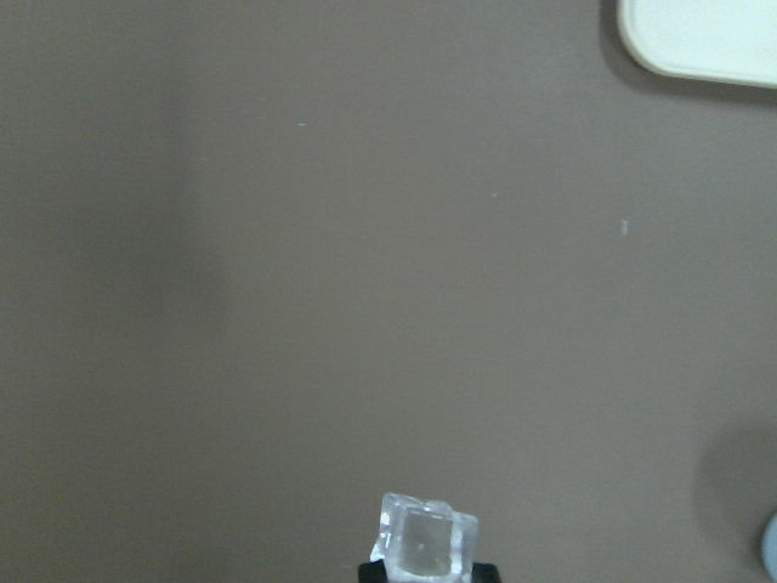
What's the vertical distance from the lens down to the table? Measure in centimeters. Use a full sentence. The camera is 30.1 cm above the table.
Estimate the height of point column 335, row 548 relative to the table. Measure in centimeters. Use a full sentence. Point column 335, row 548 is 0.0 cm above the table.
